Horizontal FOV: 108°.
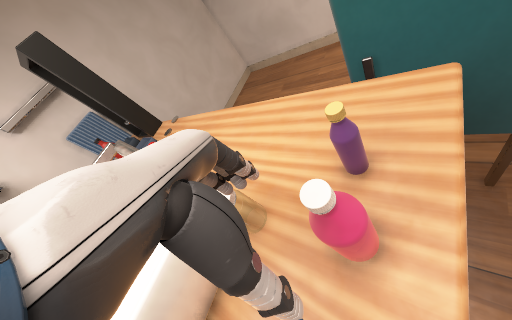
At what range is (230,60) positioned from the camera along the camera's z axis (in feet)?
9.147

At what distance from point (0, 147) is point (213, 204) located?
2128 mm

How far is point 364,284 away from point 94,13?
2537 mm

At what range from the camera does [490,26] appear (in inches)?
17.37

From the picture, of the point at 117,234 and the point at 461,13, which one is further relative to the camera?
the point at 461,13

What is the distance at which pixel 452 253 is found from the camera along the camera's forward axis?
24.8 cm

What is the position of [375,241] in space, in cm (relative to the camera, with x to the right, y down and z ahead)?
(16.8, 11.4, 26.3)

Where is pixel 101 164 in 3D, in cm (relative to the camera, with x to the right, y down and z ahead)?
(-6.5, 0.2, 7.9)

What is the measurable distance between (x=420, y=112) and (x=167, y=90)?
2.314 metres

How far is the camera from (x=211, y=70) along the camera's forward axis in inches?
100.42

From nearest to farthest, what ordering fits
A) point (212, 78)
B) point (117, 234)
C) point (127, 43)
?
point (117, 234)
point (127, 43)
point (212, 78)

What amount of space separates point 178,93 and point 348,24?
209.7cm

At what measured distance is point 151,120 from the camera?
48.01 inches

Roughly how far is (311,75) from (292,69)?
1.287 ft

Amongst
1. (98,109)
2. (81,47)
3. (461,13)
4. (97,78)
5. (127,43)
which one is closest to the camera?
(461,13)

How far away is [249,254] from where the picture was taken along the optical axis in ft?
0.393

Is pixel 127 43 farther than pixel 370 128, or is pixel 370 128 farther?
pixel 127 43

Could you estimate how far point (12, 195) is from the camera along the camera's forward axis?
4.438 feet

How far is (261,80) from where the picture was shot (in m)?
2.746

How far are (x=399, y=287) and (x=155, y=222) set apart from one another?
0.335m

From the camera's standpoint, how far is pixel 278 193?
0.451 meters

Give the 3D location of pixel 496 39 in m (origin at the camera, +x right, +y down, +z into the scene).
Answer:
(0.586, -0.293, 0.456)

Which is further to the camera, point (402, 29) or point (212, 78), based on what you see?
point (212, 78)
